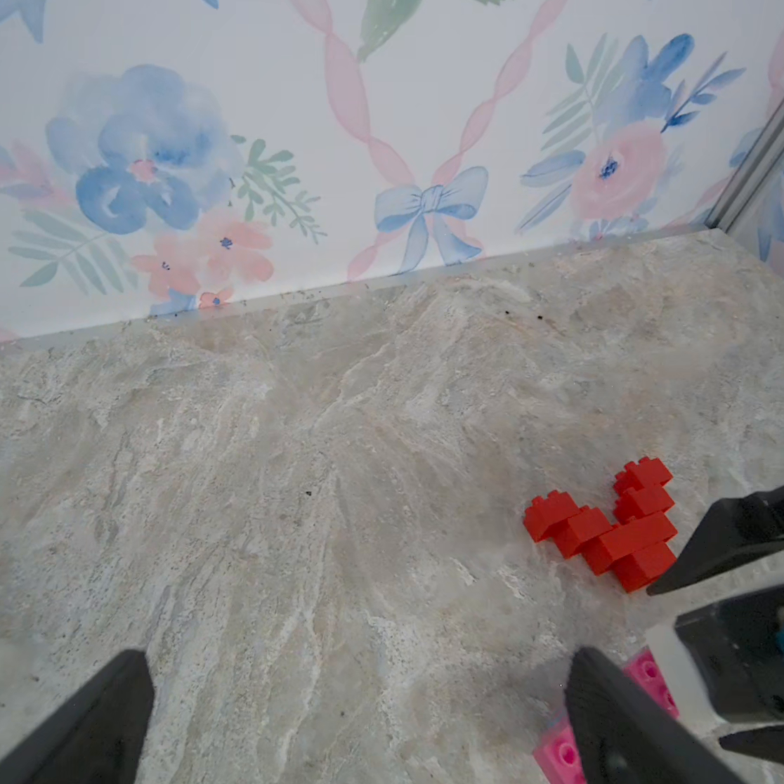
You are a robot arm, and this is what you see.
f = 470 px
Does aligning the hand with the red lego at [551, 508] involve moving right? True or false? True.
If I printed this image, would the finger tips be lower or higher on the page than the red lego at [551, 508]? Lower.
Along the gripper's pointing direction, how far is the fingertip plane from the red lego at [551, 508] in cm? 23.5 centimeters.
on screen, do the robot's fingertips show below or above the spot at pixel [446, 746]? Above.
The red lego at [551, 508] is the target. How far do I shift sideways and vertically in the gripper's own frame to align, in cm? Right 15.1 centimeters, down 15.5 centimeters.
